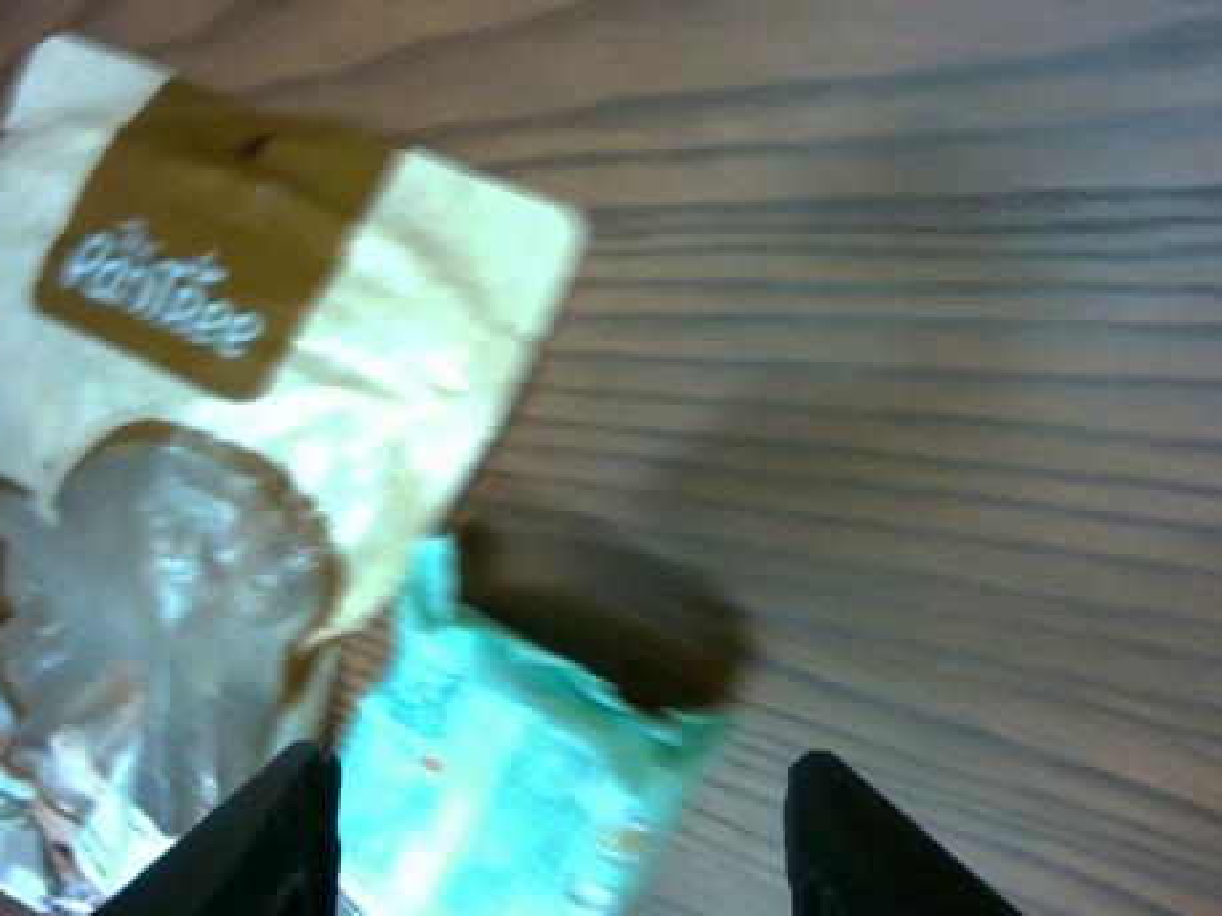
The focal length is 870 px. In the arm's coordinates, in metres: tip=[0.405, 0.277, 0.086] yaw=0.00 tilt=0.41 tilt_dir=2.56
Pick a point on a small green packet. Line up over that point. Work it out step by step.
Small green packet: pixel (517, 781)
Where the gripper would land: (738, 560)
Offset right in the image ≈ -0.038 m
Offset up in the image ≈ -0.044 m
Image right, in the arm's axes = (cos(yaw), sin(yaw)) = (cos(0.00), sin(0.00)) = (1.000, 0.000)
Image up, in the arm's axes = (-sin(yaw), cos(yaw)) = (0.000, 1.000)
Move = offset right · image right + offset up · image up = -0.038 · (1.000, 0.000) + (-0.044) · (0.000, 1.000) = (-0.038, -0.044) m
New position = tip + move = (0.405, 0.277) + (-0.038, -0.044) = (0.367, 0.233) m
Distance to move = √((-0.038)² + (-0.044)²) = 0.058 m
Lined up already (within 0.02 m)? 0.058 ≥ 0.02, so no
